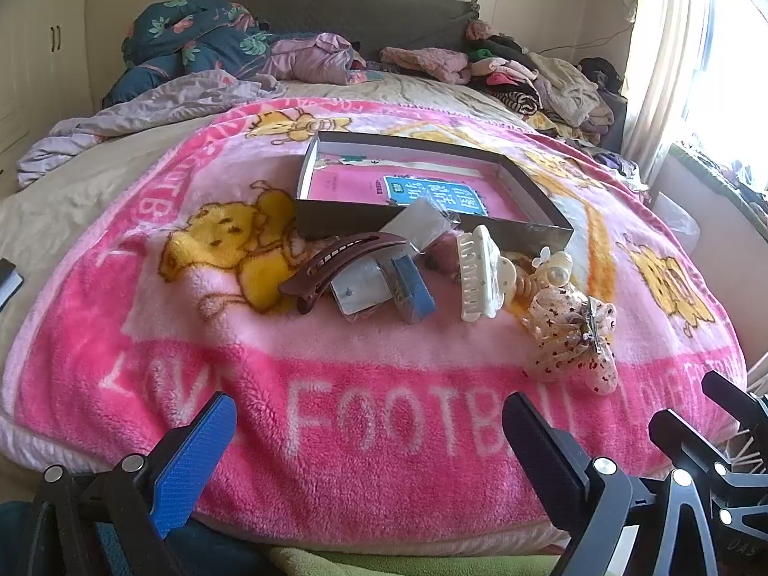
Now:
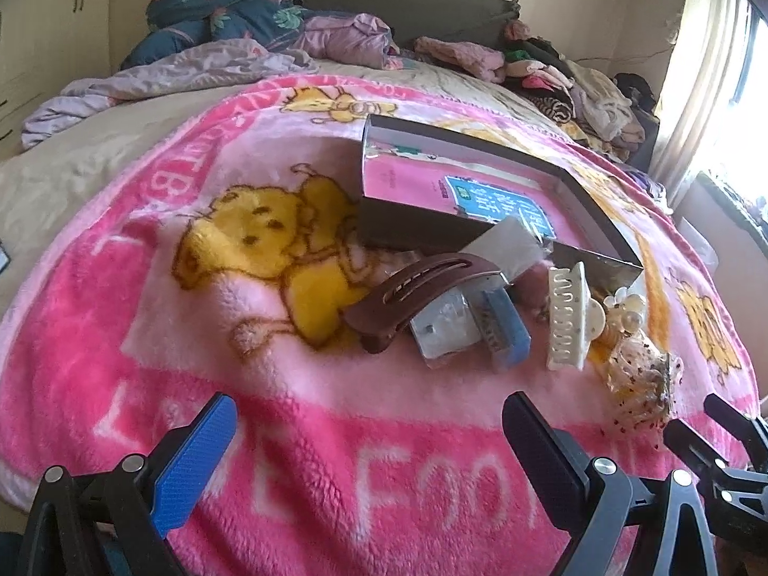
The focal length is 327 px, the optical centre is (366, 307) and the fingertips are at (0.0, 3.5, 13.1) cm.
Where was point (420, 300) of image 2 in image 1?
[332, 267]
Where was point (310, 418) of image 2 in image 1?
[252, 359]
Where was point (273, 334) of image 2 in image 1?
[228, 303]
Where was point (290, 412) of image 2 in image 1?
[237, 354]
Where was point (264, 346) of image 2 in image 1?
[220, 311]
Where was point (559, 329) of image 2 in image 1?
[468, 284]
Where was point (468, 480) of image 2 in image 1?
[383, 408]
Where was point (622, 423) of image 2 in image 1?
[544, 363]
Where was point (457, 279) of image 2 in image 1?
[364, 249]
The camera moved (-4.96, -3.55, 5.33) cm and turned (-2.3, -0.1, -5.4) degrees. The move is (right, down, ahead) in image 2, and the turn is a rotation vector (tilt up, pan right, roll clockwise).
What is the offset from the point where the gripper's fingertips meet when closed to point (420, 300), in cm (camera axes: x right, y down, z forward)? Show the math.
In image 1: (332, 267)
Lens distortion: small
Without the rotation = (332, 267) rotated by (2.3, 0.1, 5.4) degrees = (337, 251)
Shift in x = 337 − 420 = -83 px
Pixels from centre = 337 − 366 = -29 px
Depth = (focal length × move right − pixels from centre × move ahead) ÷ shift = (327 × (-4.96) − (-29) × 5.33) ÷ (-83) = (-1621.92 − (-154.57)) ÷ (-83) = -1467.35 ÷ (-83) = 17.7 cm
Right of the camera = (x − centre x) × depth ÷ focal length = (420 − 366) × 17.7 ÷ 327 = 2.9 cm
Down from the camera = (y − centre y) × depth ÷ focal length = (300 − 307) × 17.7 ÷ 327 = -0.4 cm
Offset = (right, down, depth) − fingertips = (2.9, -0.4, 17.7) − (0.0, 3.5, 13.1) = (2.9, -3.9, 4.6) cm
Between the fingers? no
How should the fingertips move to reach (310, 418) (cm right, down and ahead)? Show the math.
In image 1: (252, 359)
Lens distortion: small
Without the rotation = (252, 359) rotated by (2.3, 0.1, 5.4) degrees = (249, 335)
Shift in y = 335 − 418 = -83 px
Pixels from centre = 335 − 307 = 28 px
Depth = (focal length × move down − pixels from centre × move ahead) ÷ shift = (327 × (-3.55) − 28 × 5.33) ÷ (-83) = (-1160.85 − 149.24) ÷ (-83) = -1310.09 ÷ (-83) = 15.8 cm
Right of the camera ≈ -2.9 cm
Down from the camera ≈ 5.7 cm
Offset = (right, down, depth) − fingertips = (-2.9, 5.7, 15.8) − (0.0, 3.5, 13.1) = (-2.9, 2.2, 2.7) cm
Between the fingers? no
